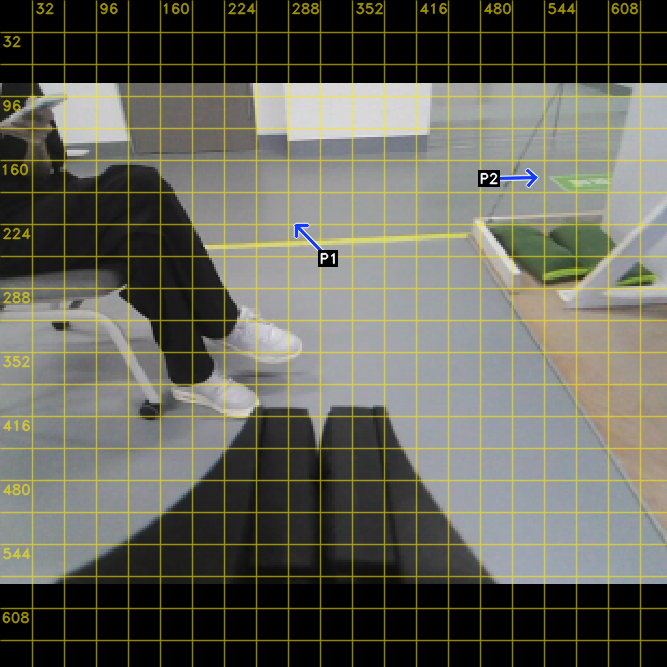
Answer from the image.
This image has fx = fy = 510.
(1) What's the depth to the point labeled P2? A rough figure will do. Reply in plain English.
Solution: Around 3.0 metres.
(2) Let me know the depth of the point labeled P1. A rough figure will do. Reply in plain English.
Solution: Around 2.6 metres.
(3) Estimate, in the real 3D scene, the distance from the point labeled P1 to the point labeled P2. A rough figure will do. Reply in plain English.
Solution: The distance is about 1.5 metres.
